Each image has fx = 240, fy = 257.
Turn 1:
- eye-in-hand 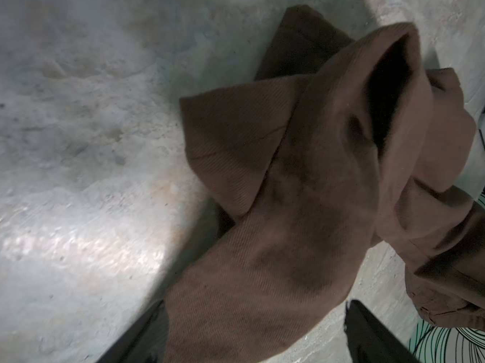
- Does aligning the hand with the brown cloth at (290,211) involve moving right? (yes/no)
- yes
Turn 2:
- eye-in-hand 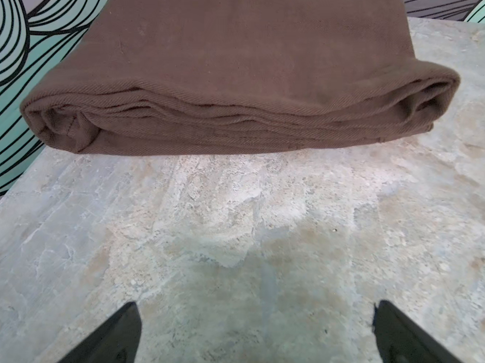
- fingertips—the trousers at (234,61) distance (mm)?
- 207 mm
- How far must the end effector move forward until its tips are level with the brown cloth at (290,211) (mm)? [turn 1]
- 53 mm
